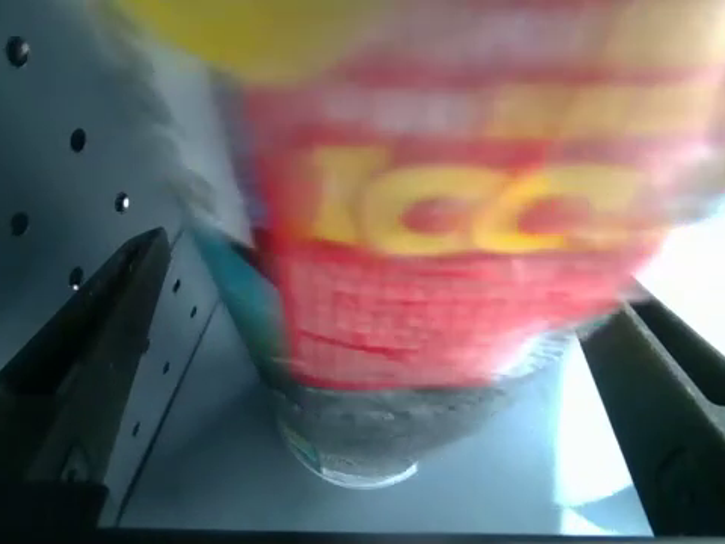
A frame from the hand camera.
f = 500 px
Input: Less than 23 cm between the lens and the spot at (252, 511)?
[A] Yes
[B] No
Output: A
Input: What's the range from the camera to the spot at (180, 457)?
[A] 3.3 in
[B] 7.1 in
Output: B
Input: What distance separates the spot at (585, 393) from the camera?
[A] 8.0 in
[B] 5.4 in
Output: A
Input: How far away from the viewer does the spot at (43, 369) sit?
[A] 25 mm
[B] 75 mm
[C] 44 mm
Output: B
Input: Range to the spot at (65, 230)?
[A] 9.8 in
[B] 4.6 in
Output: B
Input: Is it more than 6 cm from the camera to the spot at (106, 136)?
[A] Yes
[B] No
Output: A
